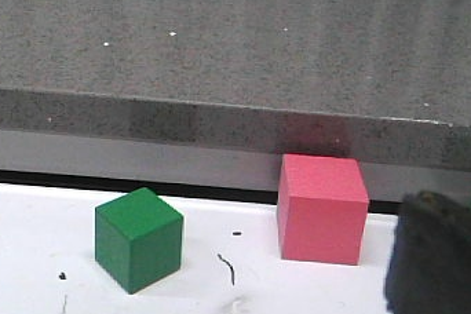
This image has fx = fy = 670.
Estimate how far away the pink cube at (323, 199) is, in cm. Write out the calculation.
Real span ~ 8.1 cm
Edge pixels: (318, 260), (327, 157)
Span in pixels = sqrt((327 - 318)**2 + (260 - 157)**2) = 103 px
Distance from the camera = focal length * real span / span in pixels = 670 * 8.1 / 103 = 52.7 cm
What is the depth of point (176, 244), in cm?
49.7
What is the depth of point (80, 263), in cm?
51.3
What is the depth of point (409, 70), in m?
0.641
